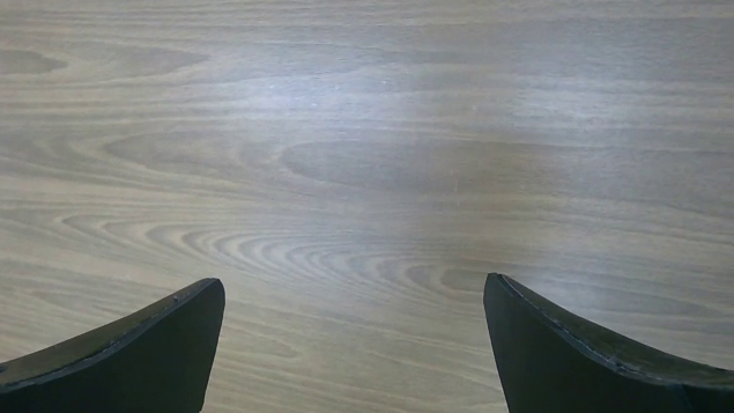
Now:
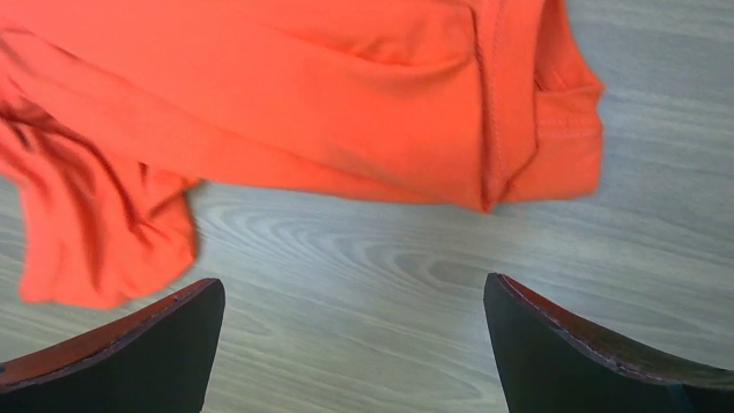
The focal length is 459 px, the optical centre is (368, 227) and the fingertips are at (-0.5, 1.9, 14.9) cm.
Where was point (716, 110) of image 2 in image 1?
[710, 89]
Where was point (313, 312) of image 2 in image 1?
[336, 332]
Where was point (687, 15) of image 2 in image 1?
out of view
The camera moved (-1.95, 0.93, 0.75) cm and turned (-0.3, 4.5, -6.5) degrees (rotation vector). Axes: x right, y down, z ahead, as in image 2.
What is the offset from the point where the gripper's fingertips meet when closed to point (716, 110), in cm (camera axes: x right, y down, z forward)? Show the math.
Same point in image 1: (710, 89)
Lens distortion: small
Corrected for the turn = (710, 89) rotated by (0.3, -4.5, 6.5) degrees = (670, 129)
Shift in x = 670 − 716 = -46 px
Pixels from centre = 670 − 368 = 302 px
Depth = (focal length × move right − pixels from centre × move ahead) / shift = (459 × (-1.95) − 302 × 0.75) / (-46) = (-895.05 − 226.5) / (-46) = -1121.55 / (-46) = 24.4 cm
Right of the camera ≈ 18.8 cm
Down from the camera ≈ -6.3 cm
Offset = (right, down, depth) − fingertips = (18.8, -6.3, 24.4) − (-0.5, 1.9, 14.9) = (19.3, -8.2, 9.5) cm
Between the fingers? no
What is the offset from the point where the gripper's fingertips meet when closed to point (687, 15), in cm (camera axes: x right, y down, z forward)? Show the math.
Same point in image 1: out of view, so can't triangulate
Depth by eye ≈ 23.7 cm
Right of the camera ≈ 16.7 cm
Down from the camera ≈ -11.1 cm
Offset = (right, down, depth) − fingertips = (16.7, -11.1, 23.7) − (-0.5, 1.9, 14.9) = (17.2, -13.0, 8.8) cm
Between the fingers? no
